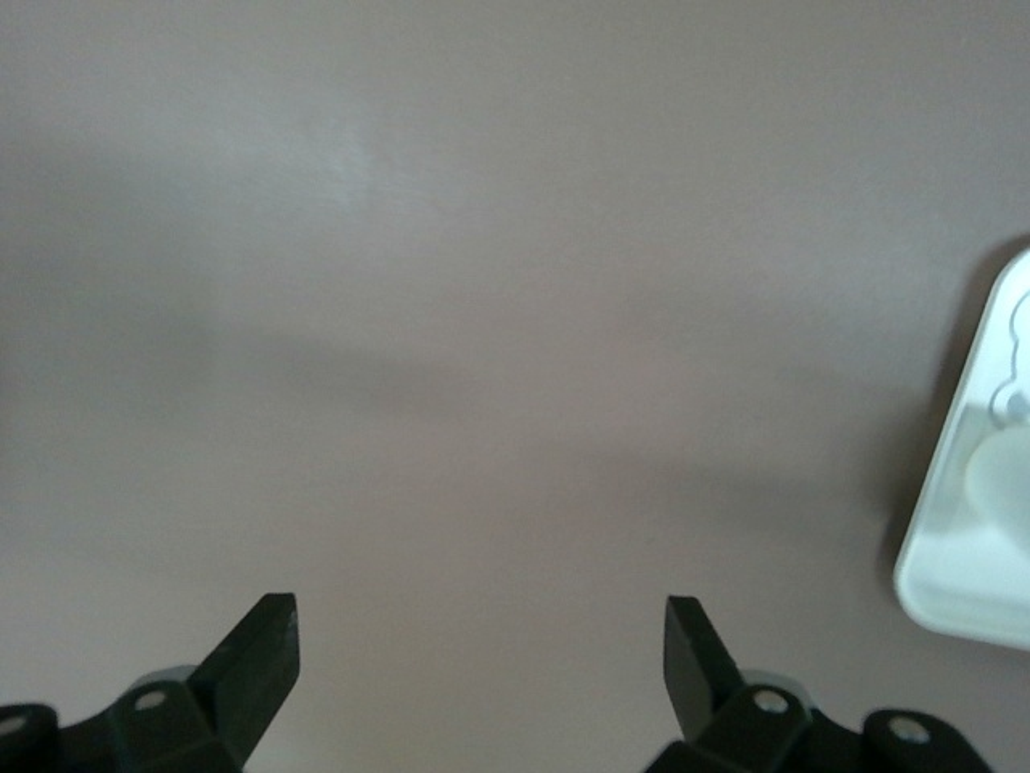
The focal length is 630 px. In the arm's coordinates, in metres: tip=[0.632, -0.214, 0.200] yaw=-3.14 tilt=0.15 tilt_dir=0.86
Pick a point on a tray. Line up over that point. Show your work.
Tray: pixel (982, 532)
Spot straight below the gripper: (536, 430)
Gap right in the image ≈ 0.247 m
Gap up in the image ≈ -0.054 m
Image right, in the arm's axes = (cos(yaw), sin(yaw)) = (cos(-3.14), sin(-3.14)) = (-1.000, -0.002)
Image up, in the arm's axes = (-sin(yaw), cos(yaw)) = (0.002, -1.000)
Move = gap right × image right + gap up × image up = 0.247 × (-1.000, -0.002) + (-0.054) × (0.002, -1.000) = (-0.247, 0.054) m
Goal = tip + move = (0.632, -0.214) + (-0.247, 0.054) = (0.385, -0.160) m
Distance to move = √((-0.247)² + 0.054²) = 0.253 m
Lined up before the move (within 0.02 m)? 0.253 ≥ 0.02, so no
